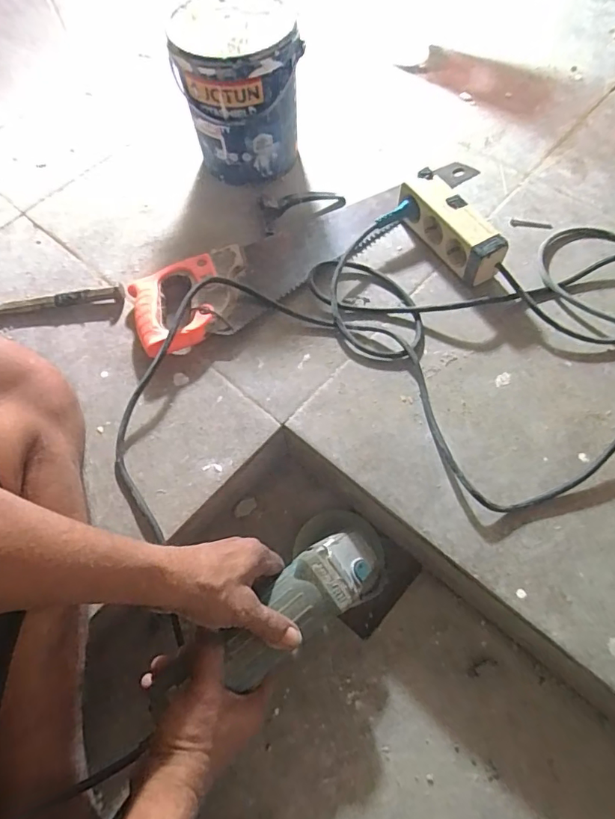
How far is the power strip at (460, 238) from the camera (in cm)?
61.2
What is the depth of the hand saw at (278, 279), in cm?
62.4
